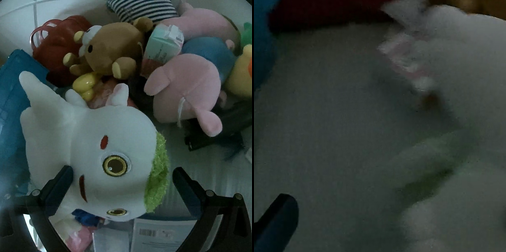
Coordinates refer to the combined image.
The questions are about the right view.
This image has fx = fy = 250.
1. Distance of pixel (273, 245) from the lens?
86 millimetres.
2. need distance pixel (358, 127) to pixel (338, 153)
36 millimetres.
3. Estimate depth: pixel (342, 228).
204 millimetres.
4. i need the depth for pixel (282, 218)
98 millimetres.
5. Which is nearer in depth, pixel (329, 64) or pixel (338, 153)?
Pixel (338, 153).
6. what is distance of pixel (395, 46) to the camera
269 millimetres.
